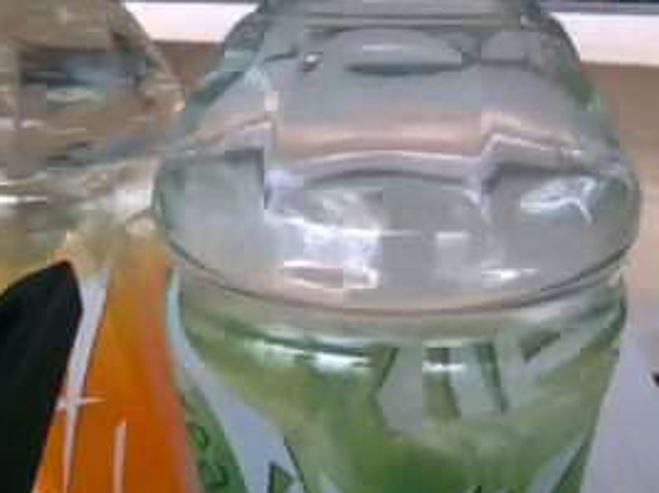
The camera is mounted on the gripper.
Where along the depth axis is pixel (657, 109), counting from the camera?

Around 40.9 centimetres

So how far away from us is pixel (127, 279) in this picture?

Around 18.2 centimetres

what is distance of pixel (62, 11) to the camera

Around 17.0 centimetres

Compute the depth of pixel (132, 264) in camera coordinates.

Around 18.2 centimetres

